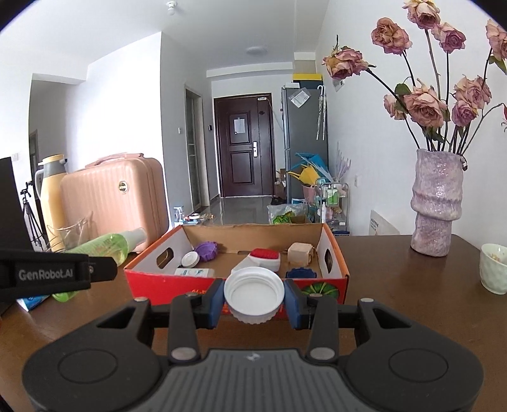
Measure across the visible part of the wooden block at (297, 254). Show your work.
True size ~ 5.0 cm
Edge pixels: (287, 254), (312, 256)
Size in the image = sqrt((312 - 287)**2 + (256 - 254)**2) = 25 px
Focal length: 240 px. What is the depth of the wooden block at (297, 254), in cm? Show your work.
Distance from the camera = focal length * true size / size in the image = 240 * 5.0 / 25 = 48.0 cm
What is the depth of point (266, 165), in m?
4.667
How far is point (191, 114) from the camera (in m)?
3.599
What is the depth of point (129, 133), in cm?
251.8
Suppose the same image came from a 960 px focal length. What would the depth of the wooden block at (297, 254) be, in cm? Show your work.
Distance from the camera = focal length * true size / size in the image = 960 * 5.0 / 25 = 192.0 cm
